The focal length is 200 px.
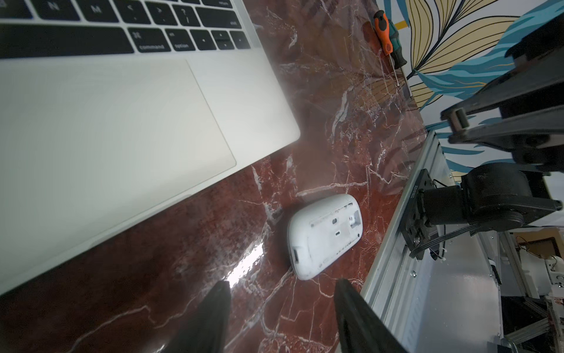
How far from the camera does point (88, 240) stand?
0.325 ft

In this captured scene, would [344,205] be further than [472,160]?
No

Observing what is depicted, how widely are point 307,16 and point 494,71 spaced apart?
1.628ft

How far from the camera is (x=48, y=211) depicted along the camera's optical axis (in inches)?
3.65

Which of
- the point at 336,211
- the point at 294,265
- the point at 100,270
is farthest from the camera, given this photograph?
the point at 336,211

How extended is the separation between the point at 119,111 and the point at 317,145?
0.610 ft

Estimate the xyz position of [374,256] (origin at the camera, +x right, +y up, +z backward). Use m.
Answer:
(0.127, -0.103, -0.267)

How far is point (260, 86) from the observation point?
0.189 meters

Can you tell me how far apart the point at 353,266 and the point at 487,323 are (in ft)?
1.905

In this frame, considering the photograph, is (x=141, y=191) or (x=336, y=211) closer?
(x=141, y=191)

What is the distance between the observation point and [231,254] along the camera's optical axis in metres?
0.150

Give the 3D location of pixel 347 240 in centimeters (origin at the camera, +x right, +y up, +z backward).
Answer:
(6.8, -6.1, -20.0)

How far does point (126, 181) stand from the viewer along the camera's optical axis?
0.369 feet

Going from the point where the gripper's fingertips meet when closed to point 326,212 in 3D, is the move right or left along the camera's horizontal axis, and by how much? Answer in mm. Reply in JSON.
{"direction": "right", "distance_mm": 42}

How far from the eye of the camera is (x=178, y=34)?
5.85 inches

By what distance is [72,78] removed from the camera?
10.7 cm

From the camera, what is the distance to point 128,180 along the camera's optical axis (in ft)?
0.372

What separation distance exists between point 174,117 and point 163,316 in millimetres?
118

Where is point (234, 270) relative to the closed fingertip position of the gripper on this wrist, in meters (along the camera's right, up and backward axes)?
(-0.035, -0.017, -0.054)

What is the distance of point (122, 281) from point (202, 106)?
4.55 inches

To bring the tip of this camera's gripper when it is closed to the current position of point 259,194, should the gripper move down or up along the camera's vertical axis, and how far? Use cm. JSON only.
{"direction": "up", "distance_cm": 3.5}

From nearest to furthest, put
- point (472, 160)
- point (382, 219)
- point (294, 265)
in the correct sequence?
point (294, 265) → point (382, 219) → point (472, 160)

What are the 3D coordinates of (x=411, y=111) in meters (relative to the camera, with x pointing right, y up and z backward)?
(0.329, 0.152, -0.495)

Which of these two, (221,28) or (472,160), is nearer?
(221,28)

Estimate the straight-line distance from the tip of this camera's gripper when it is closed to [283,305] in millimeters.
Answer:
91

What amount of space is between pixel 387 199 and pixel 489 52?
0.447 meters

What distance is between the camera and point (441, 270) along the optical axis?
1.288 feet
